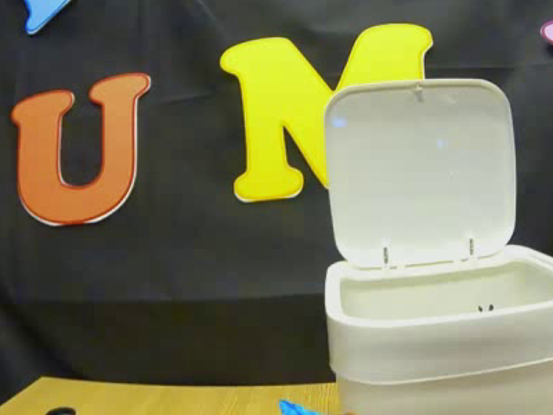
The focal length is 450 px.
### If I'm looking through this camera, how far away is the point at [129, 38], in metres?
~0.677 metres

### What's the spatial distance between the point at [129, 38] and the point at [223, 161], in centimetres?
~30.4 centimetres

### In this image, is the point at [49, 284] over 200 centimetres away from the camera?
no

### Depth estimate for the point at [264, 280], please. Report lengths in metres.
~0.641 metres

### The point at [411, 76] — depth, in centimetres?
~62.9 centimetres

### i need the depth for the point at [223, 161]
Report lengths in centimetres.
~66.3 centimetres

